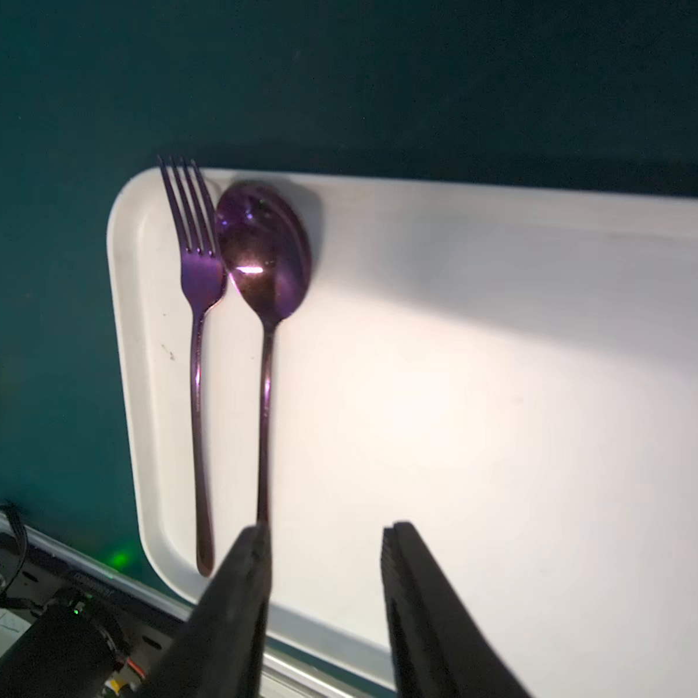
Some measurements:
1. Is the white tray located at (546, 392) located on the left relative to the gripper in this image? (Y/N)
N.
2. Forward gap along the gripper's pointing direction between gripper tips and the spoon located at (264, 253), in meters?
About 0.083 m.
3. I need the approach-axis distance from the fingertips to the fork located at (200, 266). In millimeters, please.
100 mm or so.
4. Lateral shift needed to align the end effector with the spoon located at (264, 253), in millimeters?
Should be 25 mm to the left.
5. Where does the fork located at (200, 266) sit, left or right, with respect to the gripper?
Easy: left.
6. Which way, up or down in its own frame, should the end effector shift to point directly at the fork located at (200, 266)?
Go up.
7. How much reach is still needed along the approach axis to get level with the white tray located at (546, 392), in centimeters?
Around 5.6 cm forward.
